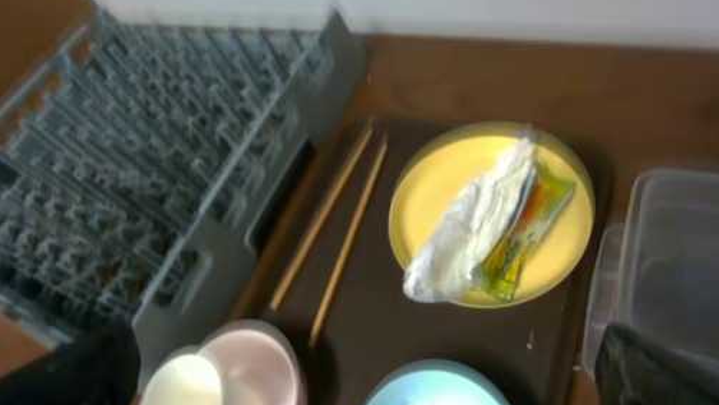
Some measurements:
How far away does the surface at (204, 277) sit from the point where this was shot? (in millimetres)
459 mm
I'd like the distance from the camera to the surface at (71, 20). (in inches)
35.7 in
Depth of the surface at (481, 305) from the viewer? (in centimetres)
40.2 cm
